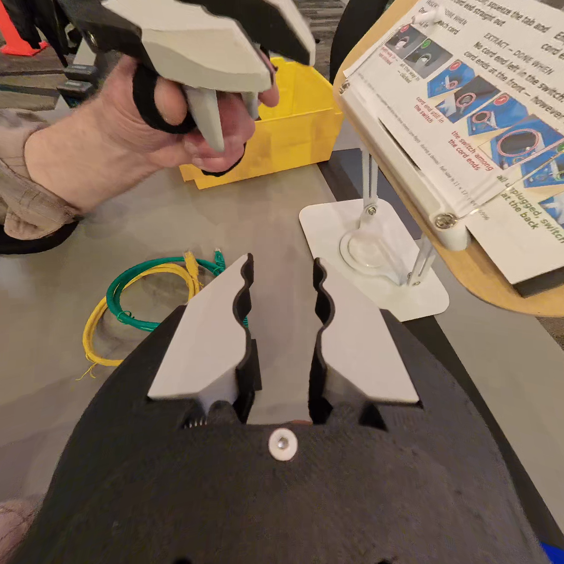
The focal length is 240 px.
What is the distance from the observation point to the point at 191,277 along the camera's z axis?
299mm

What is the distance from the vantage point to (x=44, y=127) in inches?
8.97

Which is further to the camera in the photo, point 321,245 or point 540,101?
point 321,245

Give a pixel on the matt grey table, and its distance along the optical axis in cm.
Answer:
[259, 213], 39.8 cm

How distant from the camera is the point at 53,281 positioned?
1.049ft

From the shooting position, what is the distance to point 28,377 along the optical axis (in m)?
0.26

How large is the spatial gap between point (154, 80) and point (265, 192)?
0.31 meters

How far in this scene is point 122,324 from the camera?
295 millimetres

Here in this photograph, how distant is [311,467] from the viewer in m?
0.05

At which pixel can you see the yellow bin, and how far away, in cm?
(293, 134), 39.3 cm

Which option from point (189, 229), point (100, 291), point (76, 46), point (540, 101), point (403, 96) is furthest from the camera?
point (76, 46)

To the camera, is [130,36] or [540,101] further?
[540,101]

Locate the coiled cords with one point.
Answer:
(146,293)

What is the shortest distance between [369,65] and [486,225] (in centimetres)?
22.1

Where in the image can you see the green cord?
(112,298)

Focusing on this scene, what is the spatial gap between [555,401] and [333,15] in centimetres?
496.1

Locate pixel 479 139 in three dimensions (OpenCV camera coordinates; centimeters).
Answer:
(14.1, -10.2, 16.9)

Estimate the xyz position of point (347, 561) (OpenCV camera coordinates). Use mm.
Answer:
(10, 43, 36)

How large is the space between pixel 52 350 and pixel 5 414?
6.7cm

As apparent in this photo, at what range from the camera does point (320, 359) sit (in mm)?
73

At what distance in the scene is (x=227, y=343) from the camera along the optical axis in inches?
3.05
